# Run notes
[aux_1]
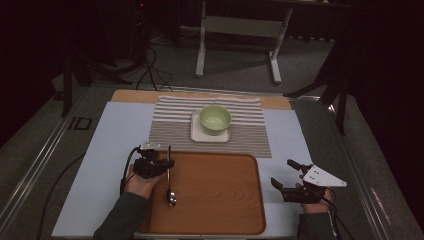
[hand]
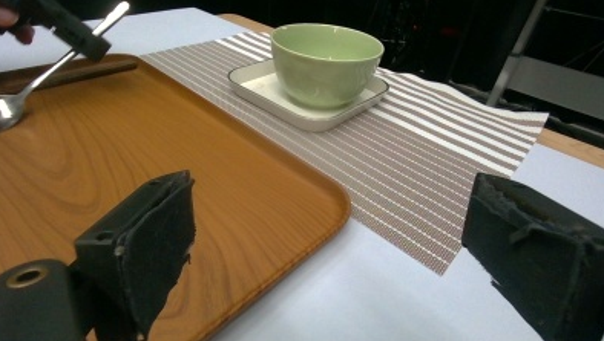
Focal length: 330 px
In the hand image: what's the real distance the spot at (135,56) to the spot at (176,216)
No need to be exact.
453 mm
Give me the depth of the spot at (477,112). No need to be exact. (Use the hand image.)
402 mm
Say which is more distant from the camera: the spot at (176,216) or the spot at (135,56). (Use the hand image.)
the spot at (135,56)
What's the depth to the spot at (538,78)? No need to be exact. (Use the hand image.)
1473 mm
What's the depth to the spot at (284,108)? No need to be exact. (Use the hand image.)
335 mm
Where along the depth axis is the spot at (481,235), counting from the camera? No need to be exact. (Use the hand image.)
85 mm
